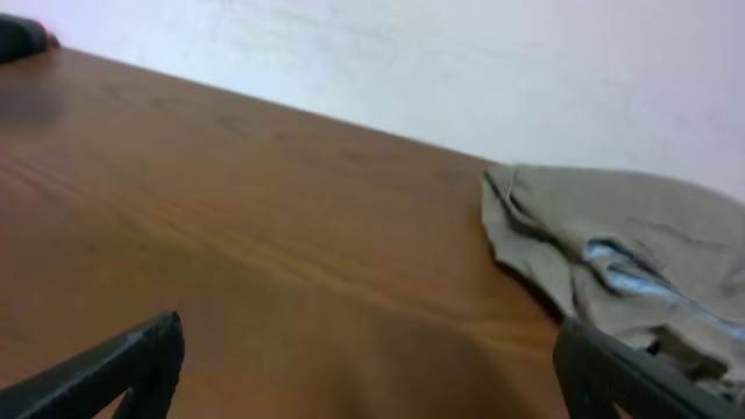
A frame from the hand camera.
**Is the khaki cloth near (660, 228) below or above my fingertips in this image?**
In the image, the khaki cloth near (660, 228) is above the fingertips.

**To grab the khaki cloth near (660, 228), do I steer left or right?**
Easy: right.

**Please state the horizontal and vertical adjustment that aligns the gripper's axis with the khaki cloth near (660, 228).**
Move 31.0cm to the right and 11.5cm down.

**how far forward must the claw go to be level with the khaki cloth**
28.6cm ahead.

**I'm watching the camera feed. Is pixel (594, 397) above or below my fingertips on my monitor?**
Pixel (594, 397) appears below the fingertips in the picture.

